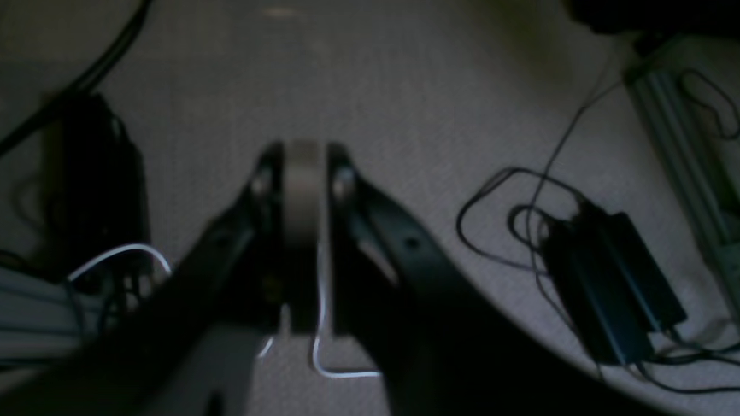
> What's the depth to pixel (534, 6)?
100 centimetres
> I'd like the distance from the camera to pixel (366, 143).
82 centimetres
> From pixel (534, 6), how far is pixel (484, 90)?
25 centimetres
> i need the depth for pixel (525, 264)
84 centimetres
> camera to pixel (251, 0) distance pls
84 centimetres
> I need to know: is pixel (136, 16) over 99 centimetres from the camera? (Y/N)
N
